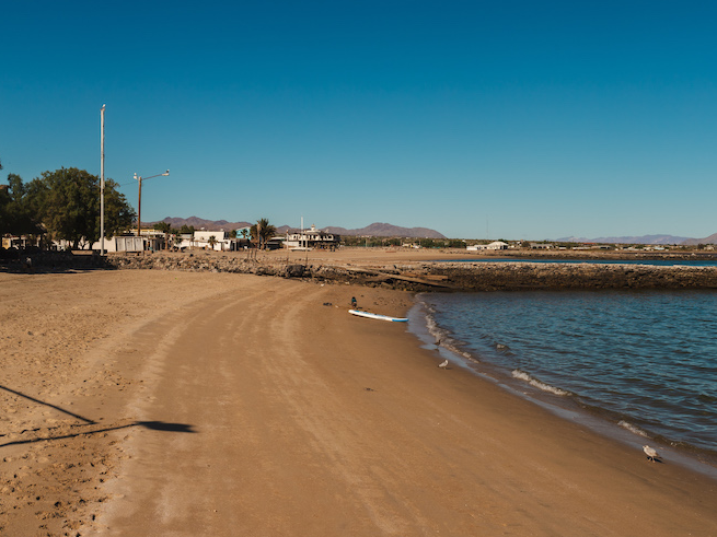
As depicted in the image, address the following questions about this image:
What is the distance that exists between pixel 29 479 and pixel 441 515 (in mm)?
4797

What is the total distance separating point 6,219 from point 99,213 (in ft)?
73.6

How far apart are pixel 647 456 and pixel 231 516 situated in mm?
7065

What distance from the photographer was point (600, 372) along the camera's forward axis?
49.5 feet

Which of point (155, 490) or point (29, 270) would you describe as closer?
point (155, 490)

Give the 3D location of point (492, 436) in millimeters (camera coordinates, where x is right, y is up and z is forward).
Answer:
(2367, -2991, 8737)

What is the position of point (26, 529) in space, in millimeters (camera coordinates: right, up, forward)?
(-3236, -2554, 4846)

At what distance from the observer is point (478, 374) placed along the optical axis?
14.3 m

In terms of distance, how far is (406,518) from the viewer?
18.3ft

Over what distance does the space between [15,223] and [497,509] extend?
5482cm

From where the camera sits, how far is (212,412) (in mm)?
8736

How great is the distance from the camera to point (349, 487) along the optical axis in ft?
20.6

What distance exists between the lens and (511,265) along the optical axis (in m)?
65.9

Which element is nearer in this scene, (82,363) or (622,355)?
(82,363)

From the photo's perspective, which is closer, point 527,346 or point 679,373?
point 679,373

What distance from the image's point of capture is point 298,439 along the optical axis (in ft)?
25.6

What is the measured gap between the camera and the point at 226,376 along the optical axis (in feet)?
36.6

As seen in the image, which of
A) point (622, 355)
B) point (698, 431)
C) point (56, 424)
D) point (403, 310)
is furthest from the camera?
point (403, 310)

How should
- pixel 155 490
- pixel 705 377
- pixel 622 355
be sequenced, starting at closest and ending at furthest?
pixel 155 490 < pixel 705 377 < pixel 622 355

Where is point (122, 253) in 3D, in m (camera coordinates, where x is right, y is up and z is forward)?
(-24.46, 1.57, 51.25)

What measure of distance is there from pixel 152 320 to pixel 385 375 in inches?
340

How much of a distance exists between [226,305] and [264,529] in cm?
1853

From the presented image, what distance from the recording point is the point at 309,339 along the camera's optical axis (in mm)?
17065
